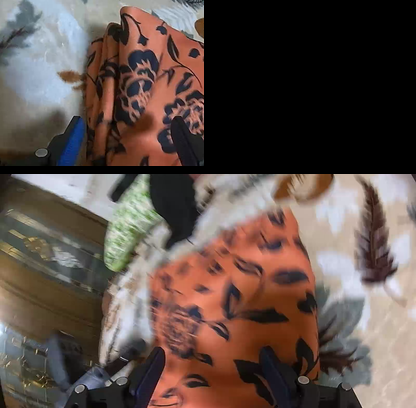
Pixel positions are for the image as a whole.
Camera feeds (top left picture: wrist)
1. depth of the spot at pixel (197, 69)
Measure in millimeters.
171 mm
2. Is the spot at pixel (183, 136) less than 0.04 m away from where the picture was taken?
no
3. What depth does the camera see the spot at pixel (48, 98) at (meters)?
0.147 m
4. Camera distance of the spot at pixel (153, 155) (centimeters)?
11.4 cm
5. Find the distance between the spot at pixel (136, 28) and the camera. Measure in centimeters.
14.9 cm
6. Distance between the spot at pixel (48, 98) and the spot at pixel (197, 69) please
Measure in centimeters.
16.0 cm
